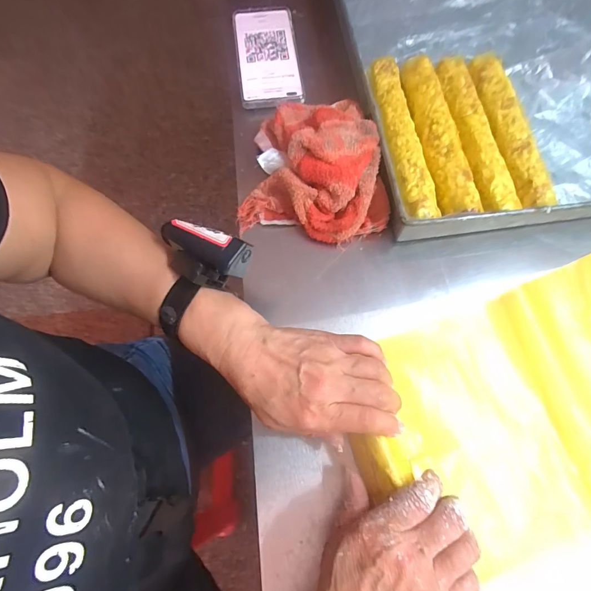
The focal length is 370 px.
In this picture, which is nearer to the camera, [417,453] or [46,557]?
[46,557]

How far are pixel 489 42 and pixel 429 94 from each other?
0.16 meters

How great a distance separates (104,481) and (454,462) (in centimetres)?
27.1

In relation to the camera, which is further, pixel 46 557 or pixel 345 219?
pixel 345 219

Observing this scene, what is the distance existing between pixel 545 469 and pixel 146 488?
34.0 centimetres

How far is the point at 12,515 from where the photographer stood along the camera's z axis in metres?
0.17

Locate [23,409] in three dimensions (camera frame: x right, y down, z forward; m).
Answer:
(-0.133, 0.056, 0.184)

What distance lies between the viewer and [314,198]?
37.6 centimetres

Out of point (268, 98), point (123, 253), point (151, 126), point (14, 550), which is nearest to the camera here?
point (14, 550)

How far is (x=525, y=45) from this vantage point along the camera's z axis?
0.48 metres

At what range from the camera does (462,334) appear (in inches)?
13.74

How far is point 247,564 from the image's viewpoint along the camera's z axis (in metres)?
0.94

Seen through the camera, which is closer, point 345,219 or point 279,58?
point 345,219

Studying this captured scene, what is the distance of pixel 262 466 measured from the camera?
1.065 feet

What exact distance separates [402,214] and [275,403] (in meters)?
0.21

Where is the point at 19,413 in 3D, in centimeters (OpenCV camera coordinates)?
(-13.4, 5.7, 18.2)

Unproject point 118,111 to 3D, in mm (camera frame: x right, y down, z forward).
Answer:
(-767, -802, 1643)

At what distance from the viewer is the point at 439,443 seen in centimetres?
32.4

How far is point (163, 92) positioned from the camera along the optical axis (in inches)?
61.15

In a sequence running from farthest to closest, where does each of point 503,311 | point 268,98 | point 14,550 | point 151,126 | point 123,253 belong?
point 151,126 → point 268,98 → point 503,311 → point 123,253 → point 14,550

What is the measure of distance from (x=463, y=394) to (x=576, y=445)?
10.2cm

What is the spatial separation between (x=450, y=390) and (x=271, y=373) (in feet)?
0.56

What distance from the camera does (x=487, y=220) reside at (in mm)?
366
